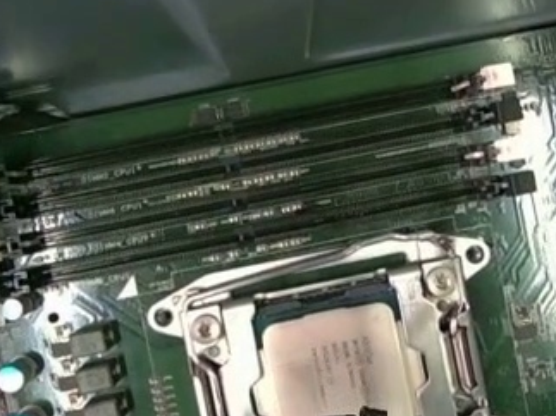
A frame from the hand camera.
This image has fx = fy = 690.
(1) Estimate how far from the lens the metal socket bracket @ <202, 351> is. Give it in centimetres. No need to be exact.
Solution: 20 centimetres
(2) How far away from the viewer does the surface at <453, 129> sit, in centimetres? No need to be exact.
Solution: 20 centimetres
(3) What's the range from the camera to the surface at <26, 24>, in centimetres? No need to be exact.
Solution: 12 centimetres
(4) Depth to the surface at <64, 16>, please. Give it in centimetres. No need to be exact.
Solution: 12 centimetres
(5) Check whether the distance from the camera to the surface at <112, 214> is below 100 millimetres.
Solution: no
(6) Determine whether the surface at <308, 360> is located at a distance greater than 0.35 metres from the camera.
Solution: no
